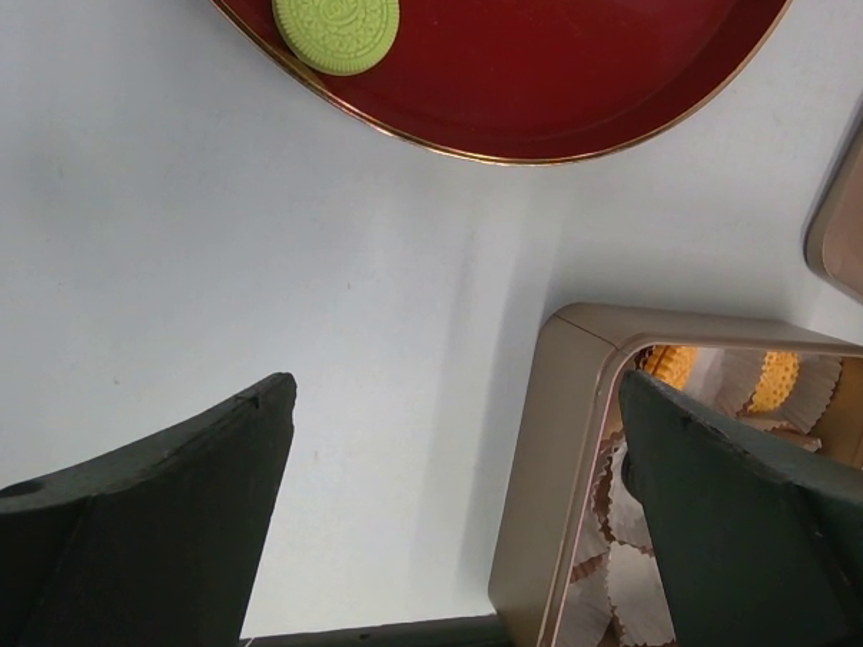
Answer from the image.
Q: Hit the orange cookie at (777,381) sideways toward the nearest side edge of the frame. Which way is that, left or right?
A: right
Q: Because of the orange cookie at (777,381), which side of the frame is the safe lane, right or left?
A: left
